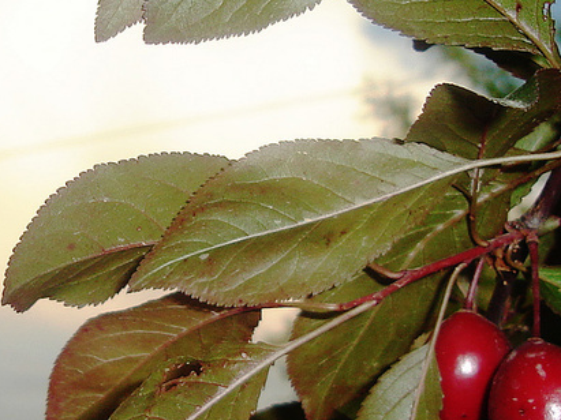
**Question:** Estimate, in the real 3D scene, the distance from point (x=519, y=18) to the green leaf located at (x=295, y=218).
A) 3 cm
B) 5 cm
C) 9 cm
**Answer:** B

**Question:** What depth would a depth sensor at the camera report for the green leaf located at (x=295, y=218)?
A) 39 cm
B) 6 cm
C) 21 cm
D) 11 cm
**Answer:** C

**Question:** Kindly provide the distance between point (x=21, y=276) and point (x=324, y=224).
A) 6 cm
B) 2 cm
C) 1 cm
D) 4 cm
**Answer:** A

